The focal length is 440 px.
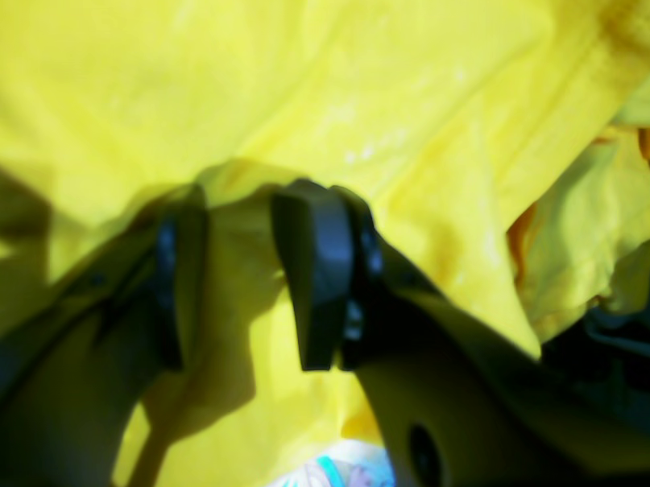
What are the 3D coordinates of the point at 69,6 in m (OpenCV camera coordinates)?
(-0.053, -0.049, 0.084)

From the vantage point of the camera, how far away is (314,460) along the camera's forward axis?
159 mm

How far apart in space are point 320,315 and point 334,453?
101 millimetres

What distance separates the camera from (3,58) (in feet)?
0.251

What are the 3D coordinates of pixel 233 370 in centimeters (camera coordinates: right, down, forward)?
(-2.6, 3.6, 12.0)

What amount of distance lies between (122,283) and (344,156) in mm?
74

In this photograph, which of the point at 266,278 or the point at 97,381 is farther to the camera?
the point at 266,278

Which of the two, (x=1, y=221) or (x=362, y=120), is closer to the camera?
(x=1, y=221)

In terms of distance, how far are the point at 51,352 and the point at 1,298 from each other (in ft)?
0.111

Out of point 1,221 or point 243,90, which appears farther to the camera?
point 243,90

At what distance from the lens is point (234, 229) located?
0.112m

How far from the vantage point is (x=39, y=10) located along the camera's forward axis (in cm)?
8.1

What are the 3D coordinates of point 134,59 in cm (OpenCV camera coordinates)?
(-4.2, -4.1, 9.3)

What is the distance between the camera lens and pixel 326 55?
12.1 cm

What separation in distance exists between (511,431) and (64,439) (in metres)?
0.063

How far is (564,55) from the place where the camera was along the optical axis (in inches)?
7.25

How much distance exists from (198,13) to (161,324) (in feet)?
0.241

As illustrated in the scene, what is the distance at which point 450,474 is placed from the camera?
0.070 meters

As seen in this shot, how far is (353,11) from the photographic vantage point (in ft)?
0.406

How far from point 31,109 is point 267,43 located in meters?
0.058

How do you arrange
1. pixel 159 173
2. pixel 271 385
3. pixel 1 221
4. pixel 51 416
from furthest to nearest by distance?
pixel 271 385 > pixel 159 173 > pixel 1 221 > pixel 51 416

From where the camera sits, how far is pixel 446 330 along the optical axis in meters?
0.072

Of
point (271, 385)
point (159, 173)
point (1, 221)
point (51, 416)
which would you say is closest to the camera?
point (51, 416)
